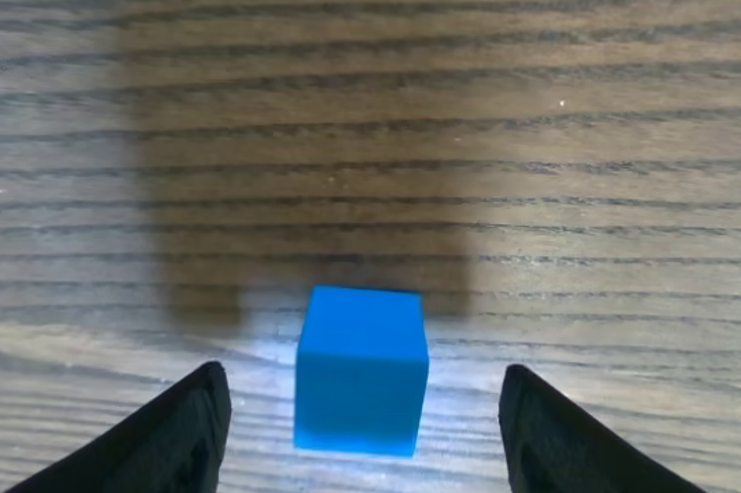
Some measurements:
In the plane at right angles to the fingers, the tool must move to align with the blue cube by 0 centimeters left and 1 centimeter up.
